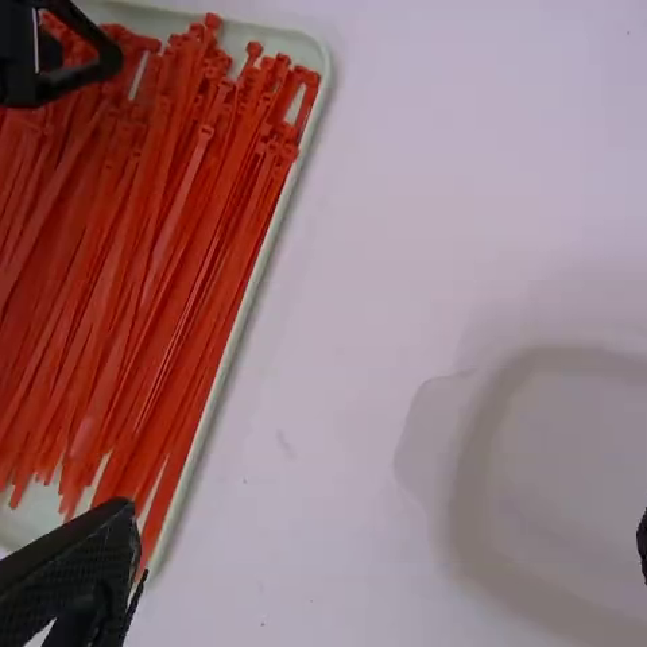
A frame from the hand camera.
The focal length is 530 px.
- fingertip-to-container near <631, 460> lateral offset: right by 12.1 cm
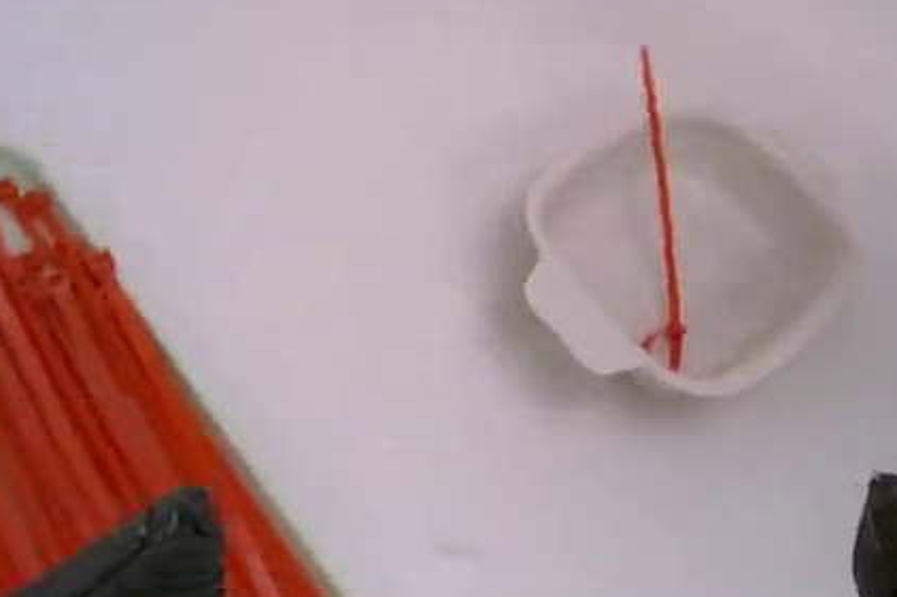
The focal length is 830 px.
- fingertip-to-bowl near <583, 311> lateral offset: right by 2.0 cm
